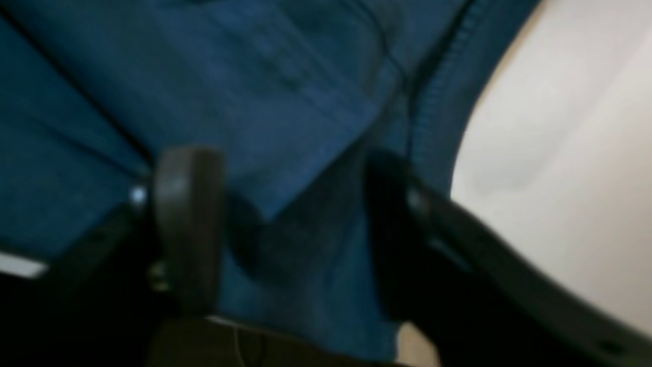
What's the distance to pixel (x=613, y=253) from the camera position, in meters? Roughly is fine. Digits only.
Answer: 0.23
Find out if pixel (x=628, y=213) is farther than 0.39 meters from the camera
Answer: no
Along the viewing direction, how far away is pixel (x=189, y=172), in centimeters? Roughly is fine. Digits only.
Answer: 8
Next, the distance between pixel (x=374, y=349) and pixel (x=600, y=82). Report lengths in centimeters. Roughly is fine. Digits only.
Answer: 18
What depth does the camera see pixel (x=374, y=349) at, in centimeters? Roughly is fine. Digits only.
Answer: 16
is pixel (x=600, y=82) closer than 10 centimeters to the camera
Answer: no
